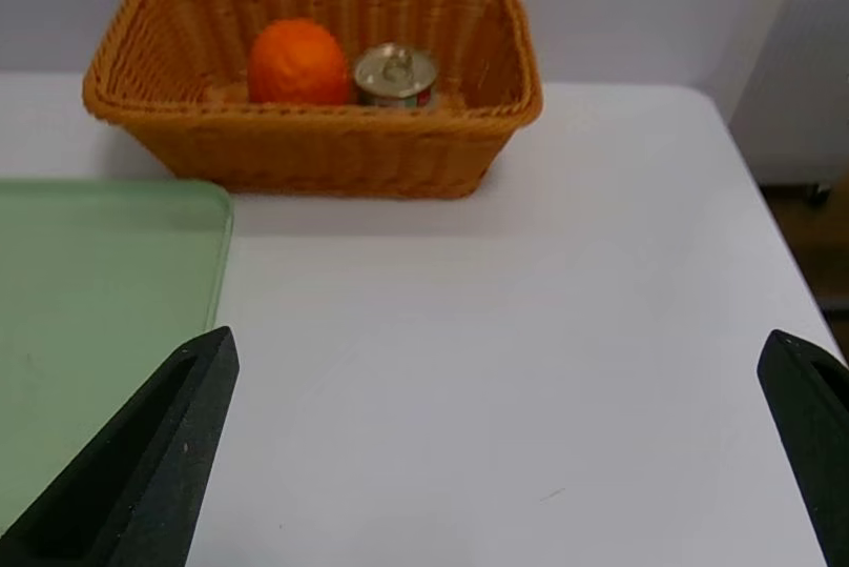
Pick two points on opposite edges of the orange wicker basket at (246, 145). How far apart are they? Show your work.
Actual size: about 28.6 cm
Edges: (84, 98), (541, 98)
Apparent size = 541 - 84 = 457 px
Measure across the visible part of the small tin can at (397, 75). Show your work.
Actual size: about 6.2 cm
Edges: (353, 75), (436, 75)
Apparent size = 436 - 353 = 83 px
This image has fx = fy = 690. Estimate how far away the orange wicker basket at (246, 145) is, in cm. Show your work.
Distance from the camera = focal length * actual size / apparent size = 690 * 28.6 / 457 = 43.2 cm
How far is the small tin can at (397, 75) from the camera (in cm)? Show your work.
Distance from the camera = focal length * actual size / apparent size = 690 * 6.2 / 83 = 51.5 cm
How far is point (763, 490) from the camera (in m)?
0.374
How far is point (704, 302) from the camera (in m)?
0.461
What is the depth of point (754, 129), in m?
1.261
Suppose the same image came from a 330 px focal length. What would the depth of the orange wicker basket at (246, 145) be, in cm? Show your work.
Distance from the camera = focal length * actual size / apparent size = 330 * 28.6 / 457 = 20.7 cm
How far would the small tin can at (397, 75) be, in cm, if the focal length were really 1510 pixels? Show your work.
Distance from the camera = focal length * actual size / apparent size = 1510 * 6.2 / 83 = 112.8 cm
